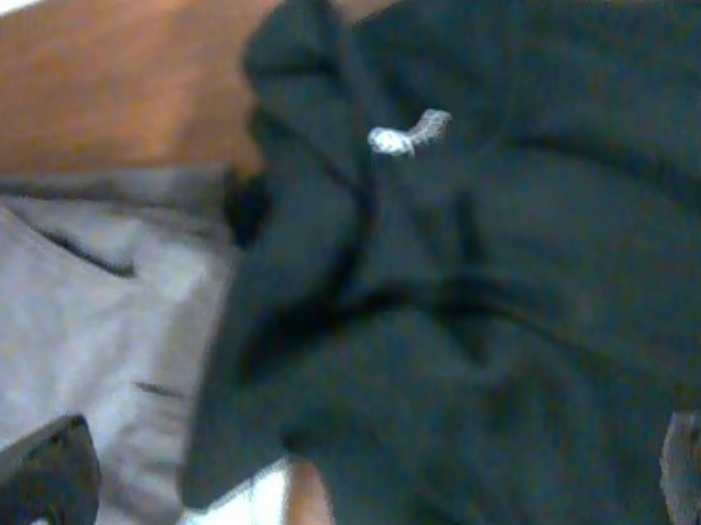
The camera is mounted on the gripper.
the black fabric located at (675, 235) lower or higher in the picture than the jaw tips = higher
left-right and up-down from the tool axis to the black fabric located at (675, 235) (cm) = 13.6 right and 5.4 down
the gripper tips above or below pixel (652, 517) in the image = above
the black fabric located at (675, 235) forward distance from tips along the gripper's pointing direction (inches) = 7.2
